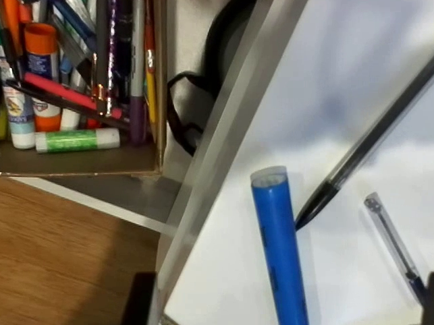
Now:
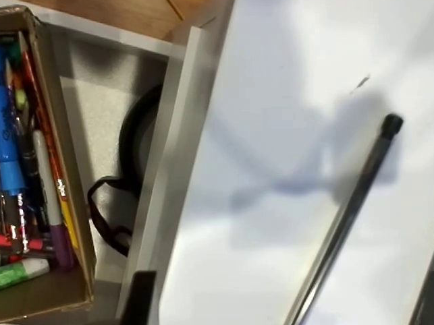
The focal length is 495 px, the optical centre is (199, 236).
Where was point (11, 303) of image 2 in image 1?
[81, 163]
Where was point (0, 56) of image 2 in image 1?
out of view
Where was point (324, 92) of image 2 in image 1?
out of view
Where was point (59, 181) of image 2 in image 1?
[149, 51]
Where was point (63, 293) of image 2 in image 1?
[133, 162]
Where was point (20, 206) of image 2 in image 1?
[110, 68]
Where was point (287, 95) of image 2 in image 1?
out of view
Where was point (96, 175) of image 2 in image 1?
[178, 68]
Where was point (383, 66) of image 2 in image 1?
out of view
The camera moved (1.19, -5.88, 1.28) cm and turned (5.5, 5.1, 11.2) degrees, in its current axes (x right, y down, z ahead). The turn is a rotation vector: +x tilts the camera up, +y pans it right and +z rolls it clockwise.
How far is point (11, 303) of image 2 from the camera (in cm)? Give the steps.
In image 1: (81, 163)
Lens distortion: small
With the camera's turn undone = (81, 163) rotated by (-5.5, -5.1, -11.2) degrees = (27, 238)
Shift in y = 238 - 303 = -65 px
Pixels from centre = 238 - 236 = 2 px
Depth = (focal length * move down - pixels from centre * move ahead) / shift = (495 * (-5.88) - 2 * 1.28) / (-65) = (-2910.6 - 2.56) / (-65) = -2913.16 / (-65) = 44.8 cm
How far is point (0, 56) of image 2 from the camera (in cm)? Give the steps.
In image 1: out of view, so can't triangulate
Depth: about 40.4 cm
